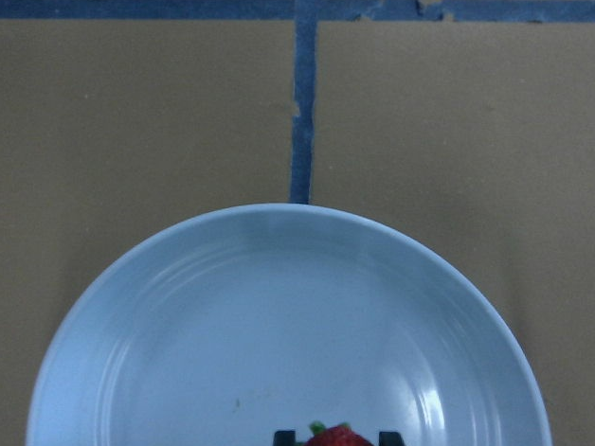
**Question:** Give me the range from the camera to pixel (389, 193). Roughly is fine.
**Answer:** approximately 7 in

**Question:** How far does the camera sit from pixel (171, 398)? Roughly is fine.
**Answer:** approximately 7 in

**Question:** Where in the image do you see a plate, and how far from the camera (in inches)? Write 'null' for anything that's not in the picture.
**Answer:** (234, 325), 7 in

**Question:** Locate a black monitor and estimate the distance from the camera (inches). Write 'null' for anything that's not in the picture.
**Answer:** null

